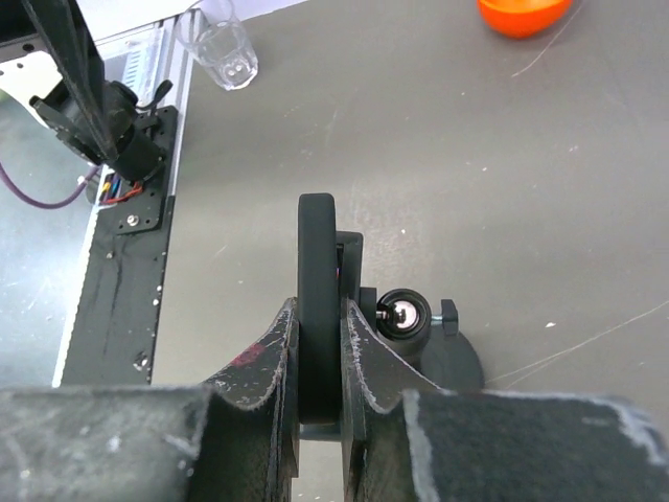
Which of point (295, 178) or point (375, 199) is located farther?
point (295, 178)

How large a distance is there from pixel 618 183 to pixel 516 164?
9.2 centimetres

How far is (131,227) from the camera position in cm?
52.0

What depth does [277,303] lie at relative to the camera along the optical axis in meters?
0.432

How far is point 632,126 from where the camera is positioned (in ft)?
1.308

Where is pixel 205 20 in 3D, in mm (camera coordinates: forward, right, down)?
(577, -183, -333)

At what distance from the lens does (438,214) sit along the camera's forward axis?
0.420 meters

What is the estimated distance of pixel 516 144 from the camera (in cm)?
42.6

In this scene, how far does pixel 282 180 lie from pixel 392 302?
0.332 meters

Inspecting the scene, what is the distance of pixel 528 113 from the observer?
1.430 feet

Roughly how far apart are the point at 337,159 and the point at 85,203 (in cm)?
36.4

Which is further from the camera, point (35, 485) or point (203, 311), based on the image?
point (203, 311)

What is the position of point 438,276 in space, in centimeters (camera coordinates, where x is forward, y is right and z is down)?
(39.6, 10.1, 2.1)

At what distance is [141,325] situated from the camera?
1.527ft

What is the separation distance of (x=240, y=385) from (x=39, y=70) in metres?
0.492

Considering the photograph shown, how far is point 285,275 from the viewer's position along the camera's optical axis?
44.2 centimetres

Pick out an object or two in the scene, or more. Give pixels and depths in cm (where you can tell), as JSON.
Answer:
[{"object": "clear glass", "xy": [225, 47]}, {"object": "phone stand", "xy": [408, 320], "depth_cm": 18.9}]

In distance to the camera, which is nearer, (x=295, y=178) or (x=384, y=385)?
(x=384, y=385)
